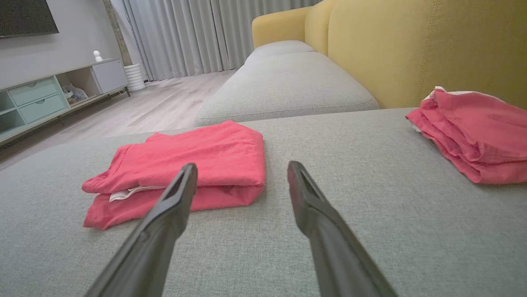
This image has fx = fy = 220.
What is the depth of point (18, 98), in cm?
168.7
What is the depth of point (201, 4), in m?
3.28
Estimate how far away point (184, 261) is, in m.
0.20
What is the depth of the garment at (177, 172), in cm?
25.4
